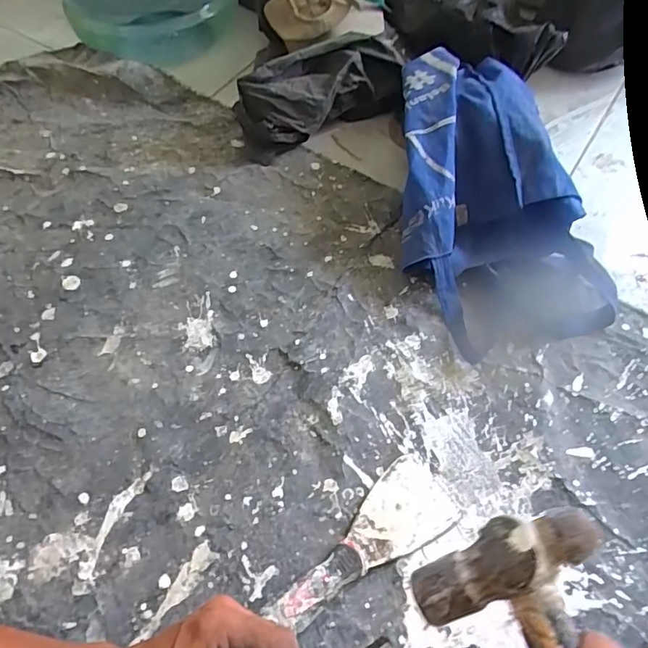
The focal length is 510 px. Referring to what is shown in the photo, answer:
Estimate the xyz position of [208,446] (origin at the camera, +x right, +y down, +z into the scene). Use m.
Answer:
(-0.108, 0.114, 0.475)

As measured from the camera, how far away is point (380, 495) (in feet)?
1.474

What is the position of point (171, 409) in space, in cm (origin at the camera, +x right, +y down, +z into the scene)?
(-14.9, 8.4, 49.7)

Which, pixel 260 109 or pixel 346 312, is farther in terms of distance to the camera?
pixel 260 109

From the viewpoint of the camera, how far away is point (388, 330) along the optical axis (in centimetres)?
54.3

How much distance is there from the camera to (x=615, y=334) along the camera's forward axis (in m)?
0.533

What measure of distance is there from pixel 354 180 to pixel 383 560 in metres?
0.446

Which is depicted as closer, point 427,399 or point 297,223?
point 427,399

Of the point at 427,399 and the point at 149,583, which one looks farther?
the point at 427,399

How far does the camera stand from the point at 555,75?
762 millimetres

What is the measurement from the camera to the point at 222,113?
71.3cm

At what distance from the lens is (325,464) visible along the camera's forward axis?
18.41 inches

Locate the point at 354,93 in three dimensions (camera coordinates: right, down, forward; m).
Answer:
(0.041, -0.309, 0.683)

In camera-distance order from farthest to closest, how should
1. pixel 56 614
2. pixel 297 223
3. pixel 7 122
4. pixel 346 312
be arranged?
pixel 7 122, pixel 297 223, pixel 346 312, pixel 56 614

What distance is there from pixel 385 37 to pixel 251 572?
27.19 inches

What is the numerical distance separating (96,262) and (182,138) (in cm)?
22.5

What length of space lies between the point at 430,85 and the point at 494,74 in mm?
80

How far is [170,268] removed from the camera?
0.588 metres

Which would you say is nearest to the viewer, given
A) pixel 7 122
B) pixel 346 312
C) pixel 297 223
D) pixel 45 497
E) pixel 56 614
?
pixel 56 614

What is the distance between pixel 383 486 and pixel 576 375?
0.227 meters

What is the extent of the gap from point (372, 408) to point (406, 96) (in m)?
0.361

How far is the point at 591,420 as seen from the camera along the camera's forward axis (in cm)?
48.4

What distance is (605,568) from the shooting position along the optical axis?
1.376 feet
